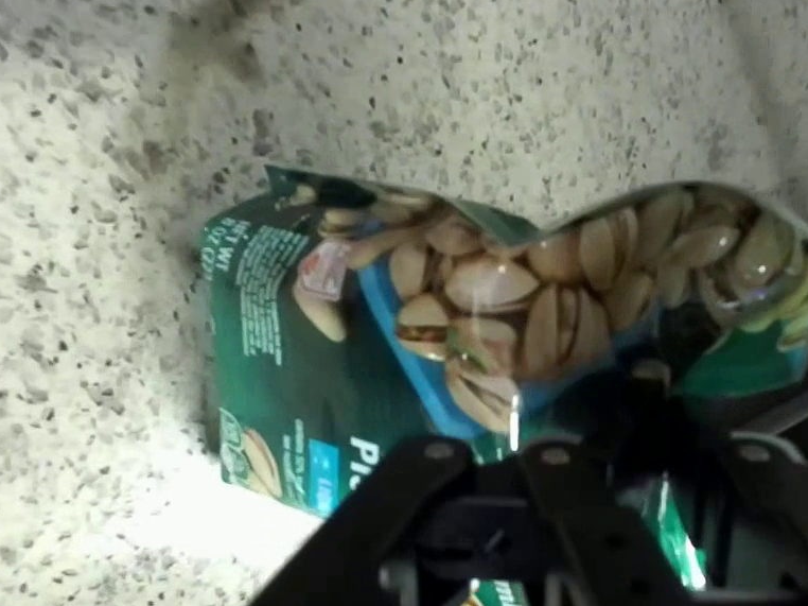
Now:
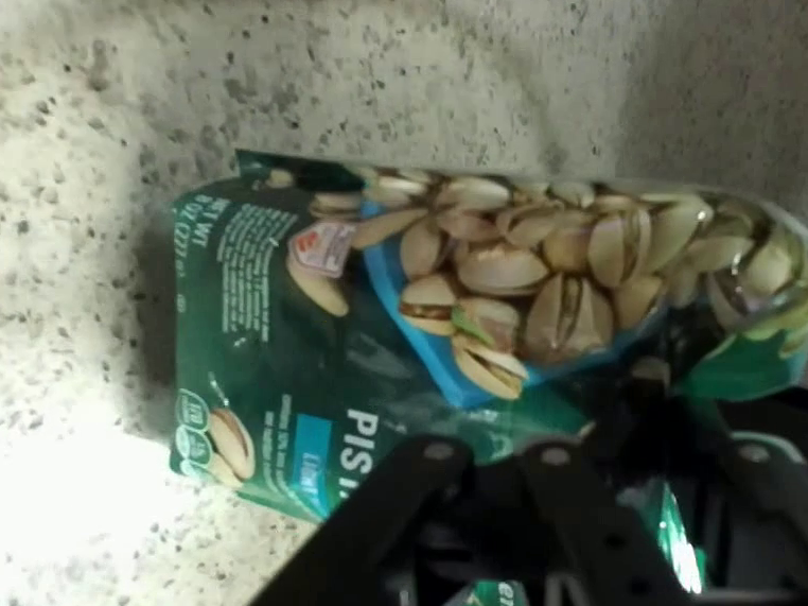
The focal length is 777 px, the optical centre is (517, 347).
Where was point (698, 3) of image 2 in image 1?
out of view
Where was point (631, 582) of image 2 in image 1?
on the gripper
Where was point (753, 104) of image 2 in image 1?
out of view
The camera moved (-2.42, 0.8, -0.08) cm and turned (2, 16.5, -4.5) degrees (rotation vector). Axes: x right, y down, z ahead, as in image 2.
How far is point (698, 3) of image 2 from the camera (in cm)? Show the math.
In image 1: out of view, so can't triangulate
Estimated depth ≈ 39.8 cm
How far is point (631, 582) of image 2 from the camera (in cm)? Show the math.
In image 1: it moves with the camera, so can't triangulate
Estimated depth ≈ 9.0 cm
